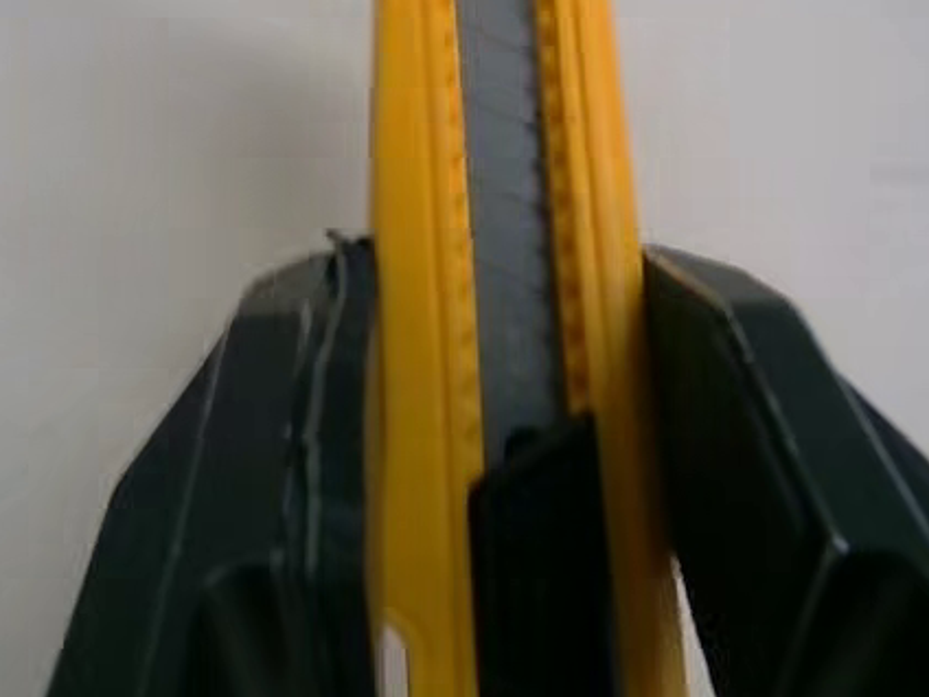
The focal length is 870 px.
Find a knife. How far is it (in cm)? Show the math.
Position in the image: (502, 66)
Edges: (380, 268), (641, 257)
Size in the image = √((641 − 380)² + (268 − 257)²) = 261 px
Physical size ≈ 2.7 cm
Depth = focal length × physical size / size in the image = 870 × 2.7 / 261 = 9.0 cm
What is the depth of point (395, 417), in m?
0.082
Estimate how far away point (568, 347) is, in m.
0.086
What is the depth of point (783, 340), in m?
0.067
